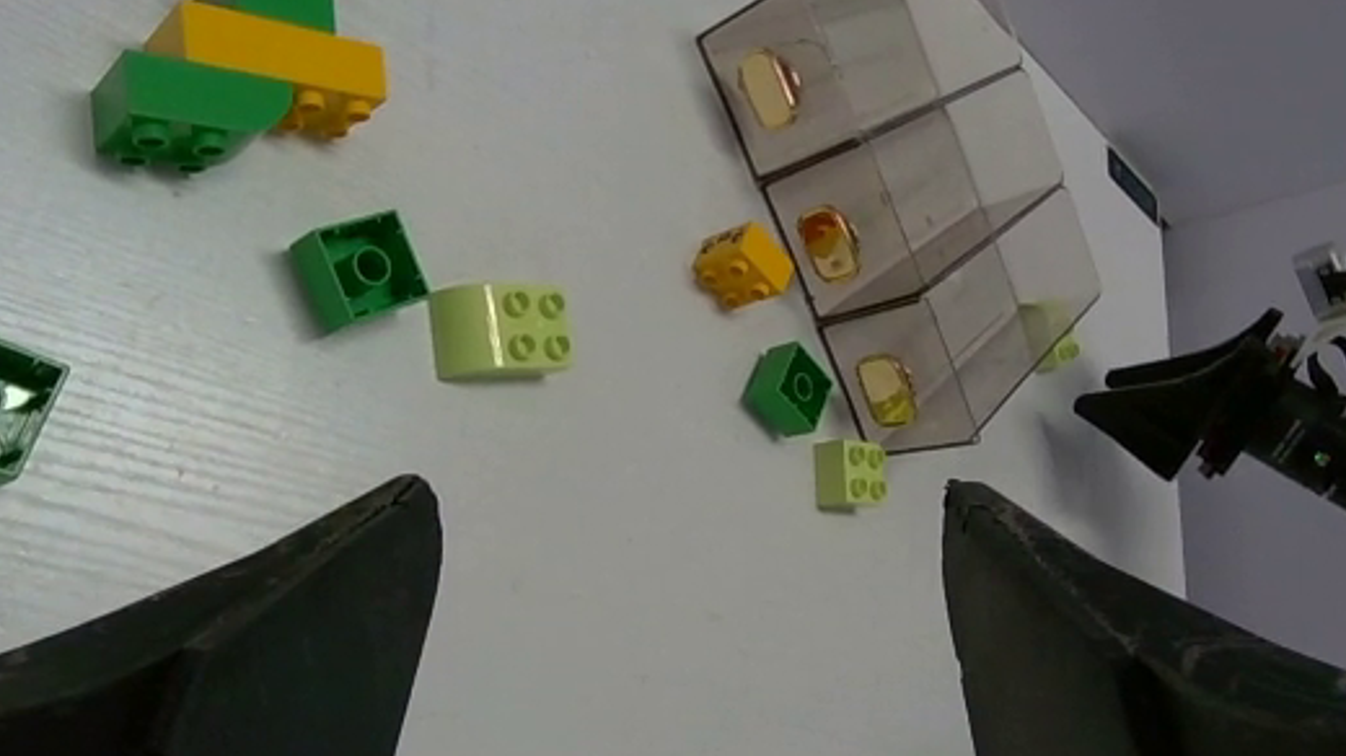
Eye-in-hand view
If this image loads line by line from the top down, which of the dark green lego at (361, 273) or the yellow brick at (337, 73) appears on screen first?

the yellow brick

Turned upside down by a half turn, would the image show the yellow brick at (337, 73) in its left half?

no

